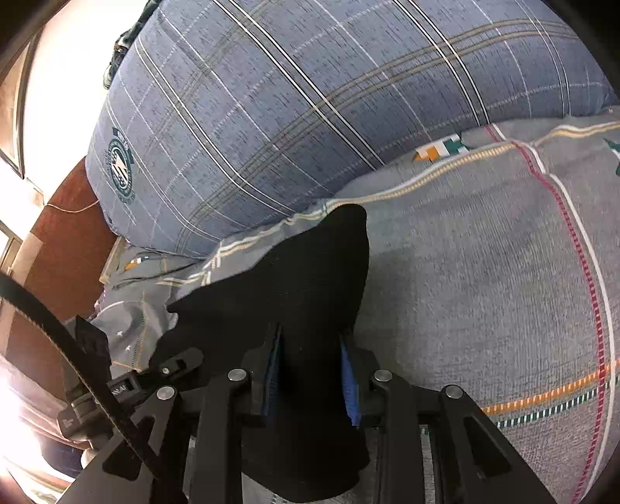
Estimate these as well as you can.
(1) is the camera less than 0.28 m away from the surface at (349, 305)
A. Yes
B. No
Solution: A. Yes
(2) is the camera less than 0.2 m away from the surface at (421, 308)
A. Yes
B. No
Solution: A. Yes
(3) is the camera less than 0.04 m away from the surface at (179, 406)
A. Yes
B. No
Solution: B. No
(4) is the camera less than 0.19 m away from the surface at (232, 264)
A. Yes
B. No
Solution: B. No
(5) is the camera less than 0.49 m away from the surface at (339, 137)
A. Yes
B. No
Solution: A. Yes
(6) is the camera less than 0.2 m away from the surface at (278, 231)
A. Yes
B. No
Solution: B. No
